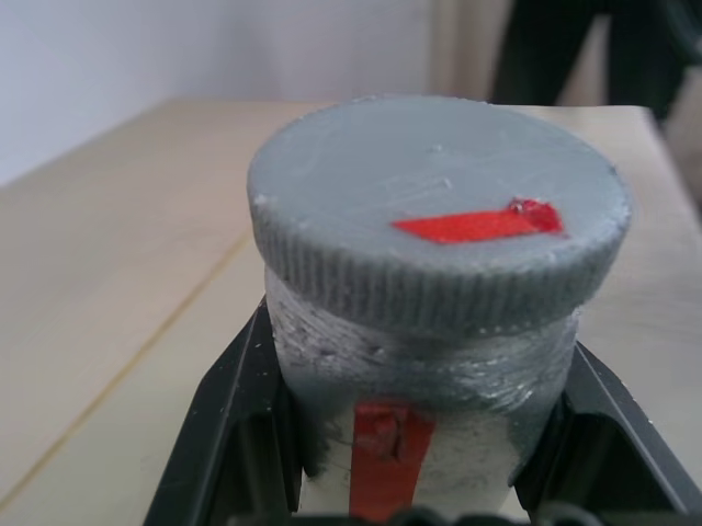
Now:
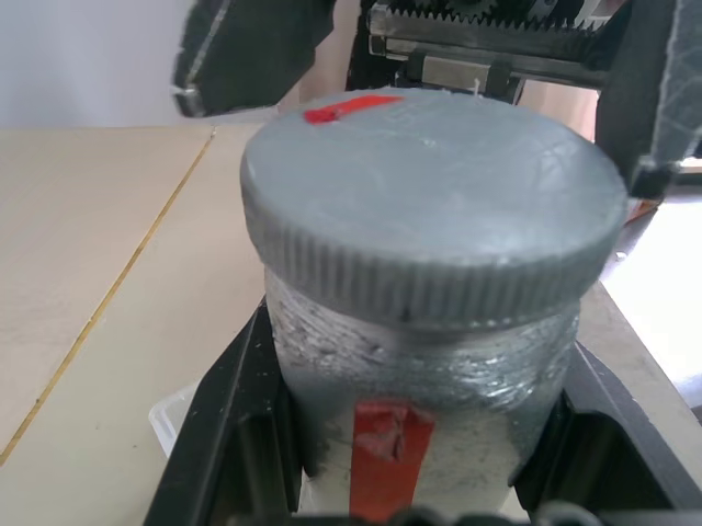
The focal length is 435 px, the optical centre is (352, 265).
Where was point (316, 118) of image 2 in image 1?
moved
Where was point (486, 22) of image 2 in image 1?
out of view
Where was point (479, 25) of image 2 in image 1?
out of view
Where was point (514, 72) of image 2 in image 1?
out of view
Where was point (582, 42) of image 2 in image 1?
out of view
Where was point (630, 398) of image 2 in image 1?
on the gripper
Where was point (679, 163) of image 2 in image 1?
out of view
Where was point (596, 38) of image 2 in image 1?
out of view
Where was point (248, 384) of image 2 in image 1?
on the gripper
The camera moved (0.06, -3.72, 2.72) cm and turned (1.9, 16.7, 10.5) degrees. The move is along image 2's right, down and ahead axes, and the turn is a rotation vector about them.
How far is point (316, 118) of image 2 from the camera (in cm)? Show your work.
Match in image 1: it moved, so can't triangulate
Estimated depth ≈ 6.1 cm
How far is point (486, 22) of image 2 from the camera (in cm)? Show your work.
Match in image 1: out of view, so can't triangulate
Estimated depth ≈ 9.3 cm
